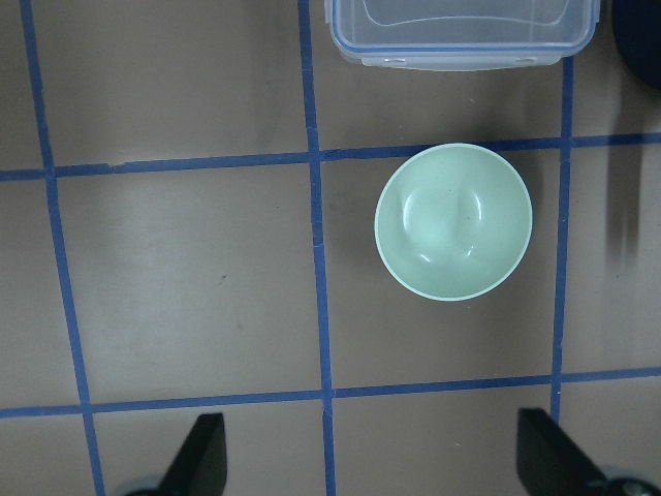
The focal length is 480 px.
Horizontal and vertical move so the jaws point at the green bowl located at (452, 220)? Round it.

Right by 10 centimetres; up by 6 centimetres.

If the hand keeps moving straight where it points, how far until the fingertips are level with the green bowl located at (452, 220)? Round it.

31 centimetres.

